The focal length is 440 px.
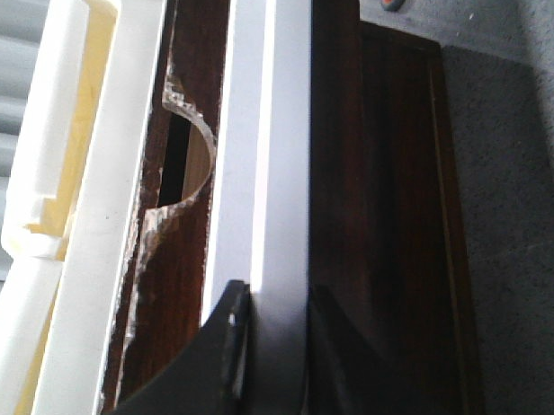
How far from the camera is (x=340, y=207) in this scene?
15.4 centimetres

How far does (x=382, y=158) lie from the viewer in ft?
0.96

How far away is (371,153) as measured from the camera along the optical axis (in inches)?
11.50

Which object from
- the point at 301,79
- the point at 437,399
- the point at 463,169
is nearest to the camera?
the point at 301,79

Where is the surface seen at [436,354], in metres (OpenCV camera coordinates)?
(0.092, 0.085, 0.263)

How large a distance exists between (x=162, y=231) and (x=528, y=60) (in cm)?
24.3

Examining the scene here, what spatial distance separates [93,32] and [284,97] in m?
0.22

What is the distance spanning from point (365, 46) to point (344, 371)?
0.961 ft

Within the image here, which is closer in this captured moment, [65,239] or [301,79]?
[301,79]

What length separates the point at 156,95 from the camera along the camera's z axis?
0.26 metres

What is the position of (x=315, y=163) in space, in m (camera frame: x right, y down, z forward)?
(0.013, -0.015, 0.155)

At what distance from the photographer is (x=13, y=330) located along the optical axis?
216mm

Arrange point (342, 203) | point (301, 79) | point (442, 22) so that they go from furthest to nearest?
point (442, 22) > point (342, 203) > point (301, 79)

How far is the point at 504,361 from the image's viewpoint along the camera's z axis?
0.25 meters

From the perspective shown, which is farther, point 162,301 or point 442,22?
point 442,22

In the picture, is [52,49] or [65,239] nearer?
[65,239]

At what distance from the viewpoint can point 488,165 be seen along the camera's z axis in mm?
284

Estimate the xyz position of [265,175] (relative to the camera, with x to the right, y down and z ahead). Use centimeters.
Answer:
(-0.3, -0.8, 10.4)

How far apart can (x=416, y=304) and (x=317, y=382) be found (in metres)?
0.20

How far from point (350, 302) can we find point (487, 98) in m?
0.21

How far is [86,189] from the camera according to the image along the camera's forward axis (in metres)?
0.24

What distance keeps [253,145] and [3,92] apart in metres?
0.83

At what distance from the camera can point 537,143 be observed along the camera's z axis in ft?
0.82
